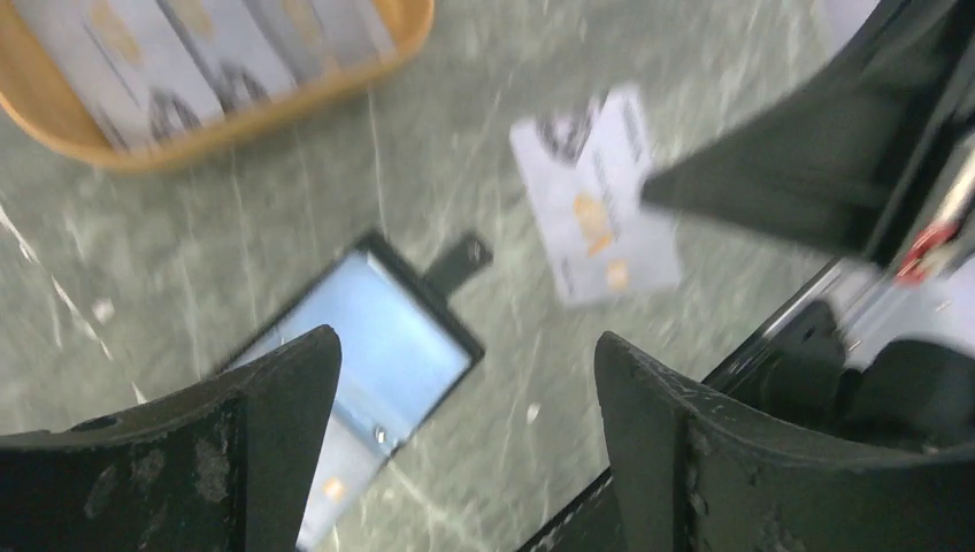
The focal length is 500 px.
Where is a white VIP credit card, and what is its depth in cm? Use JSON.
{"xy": [583, 150], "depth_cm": 20.5}
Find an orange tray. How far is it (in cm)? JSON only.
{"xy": [38, 100], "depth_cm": 20.3}
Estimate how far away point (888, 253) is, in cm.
16.7
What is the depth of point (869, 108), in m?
0.163
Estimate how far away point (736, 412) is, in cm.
8.6
